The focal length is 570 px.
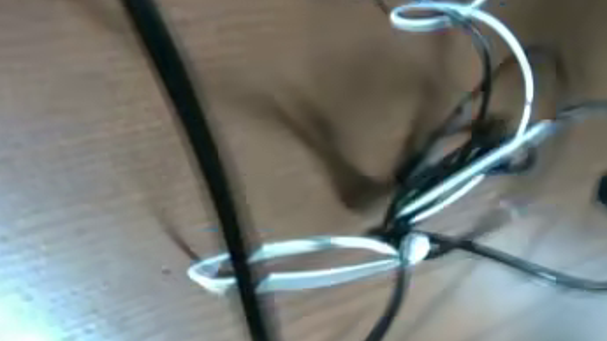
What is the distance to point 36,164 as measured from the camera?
0.673ft

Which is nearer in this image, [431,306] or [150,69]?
[150,69]

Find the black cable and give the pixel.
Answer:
[176,97]

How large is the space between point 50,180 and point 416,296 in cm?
21.8

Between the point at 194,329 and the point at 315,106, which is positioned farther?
the point at 315,106

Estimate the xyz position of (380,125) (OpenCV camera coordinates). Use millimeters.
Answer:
(41, -23, 301)

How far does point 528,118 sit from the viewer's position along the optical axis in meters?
0.38

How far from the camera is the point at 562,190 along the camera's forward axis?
0.42 meters

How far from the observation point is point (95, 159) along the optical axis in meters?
0.22

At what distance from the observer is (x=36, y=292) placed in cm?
21.1

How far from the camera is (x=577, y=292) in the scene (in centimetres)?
46.5

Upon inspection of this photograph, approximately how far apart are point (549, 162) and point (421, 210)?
0.14 metres

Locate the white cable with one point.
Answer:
(335, 273)

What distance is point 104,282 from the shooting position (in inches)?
8.87

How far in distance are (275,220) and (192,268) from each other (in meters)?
0.04

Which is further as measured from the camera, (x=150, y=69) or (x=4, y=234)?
(x=150, y=69)

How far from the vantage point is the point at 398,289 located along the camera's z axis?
0.33 m

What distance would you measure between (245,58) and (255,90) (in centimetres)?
1.4

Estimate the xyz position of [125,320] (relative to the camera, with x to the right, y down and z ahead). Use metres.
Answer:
(-0.072, 0.061, 0.233)
